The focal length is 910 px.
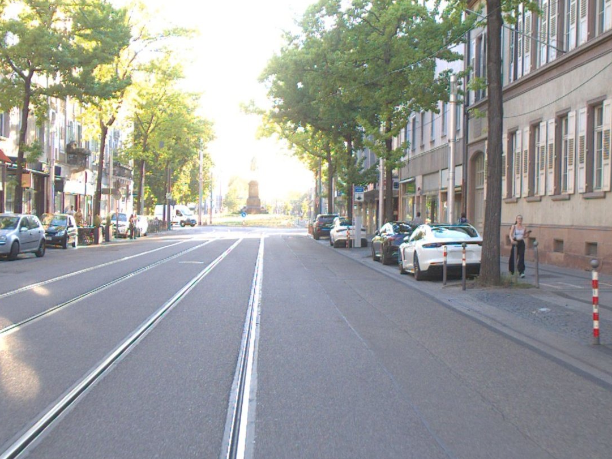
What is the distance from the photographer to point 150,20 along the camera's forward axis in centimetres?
5173

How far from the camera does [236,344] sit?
10865 millimetres

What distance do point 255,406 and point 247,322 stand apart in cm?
580

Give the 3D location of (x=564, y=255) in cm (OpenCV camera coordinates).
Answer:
(790, 76, 2808)

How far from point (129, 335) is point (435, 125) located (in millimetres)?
41530

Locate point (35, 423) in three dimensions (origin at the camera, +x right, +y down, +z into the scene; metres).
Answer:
(-1.96, 1.34, 6.63)

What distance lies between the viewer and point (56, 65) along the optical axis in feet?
113

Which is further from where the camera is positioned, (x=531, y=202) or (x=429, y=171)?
(x=429, y=171)

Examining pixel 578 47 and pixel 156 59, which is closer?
pixel 578 47

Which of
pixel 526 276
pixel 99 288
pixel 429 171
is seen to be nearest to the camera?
pixel 99 288

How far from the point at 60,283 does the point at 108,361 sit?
10.5 meters

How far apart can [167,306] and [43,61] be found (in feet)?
69.2

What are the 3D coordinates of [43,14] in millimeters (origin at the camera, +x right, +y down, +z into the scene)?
(-10353, -8073, 35770)

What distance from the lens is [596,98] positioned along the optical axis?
84.4ft

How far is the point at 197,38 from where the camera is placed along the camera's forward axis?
5625cm

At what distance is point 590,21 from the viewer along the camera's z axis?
26349 mm

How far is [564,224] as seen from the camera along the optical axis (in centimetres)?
2822

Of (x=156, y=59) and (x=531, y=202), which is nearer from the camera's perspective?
(x=531, y=202)

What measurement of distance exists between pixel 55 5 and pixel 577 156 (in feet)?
66.8

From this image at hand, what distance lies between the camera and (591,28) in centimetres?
2632

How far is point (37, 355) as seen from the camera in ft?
32.0

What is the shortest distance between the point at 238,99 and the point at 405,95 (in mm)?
34792

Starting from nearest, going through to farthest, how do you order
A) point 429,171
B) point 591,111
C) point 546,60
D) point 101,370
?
point 101,370 < point 591,111 < point 546,60 < point 429,171
